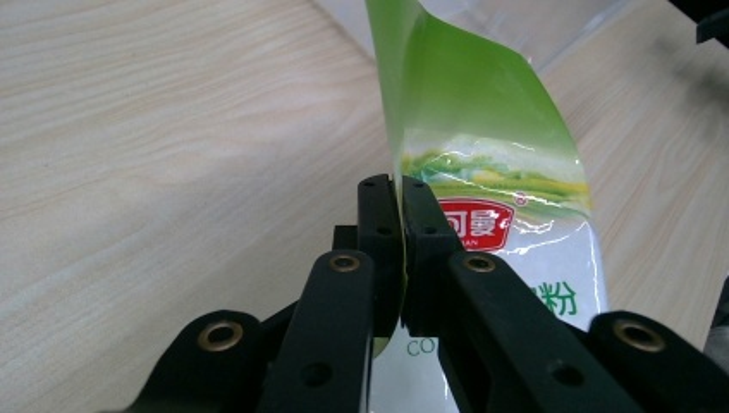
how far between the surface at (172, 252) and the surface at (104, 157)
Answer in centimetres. 5.3 centimetres
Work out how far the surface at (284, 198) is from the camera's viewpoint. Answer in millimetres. 177 millimetres
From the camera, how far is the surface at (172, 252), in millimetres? 151 millimetres
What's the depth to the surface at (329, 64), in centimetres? 22.8 centimetres
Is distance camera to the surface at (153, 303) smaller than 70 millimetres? no
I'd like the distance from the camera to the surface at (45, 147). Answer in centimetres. 15.4 centimetres
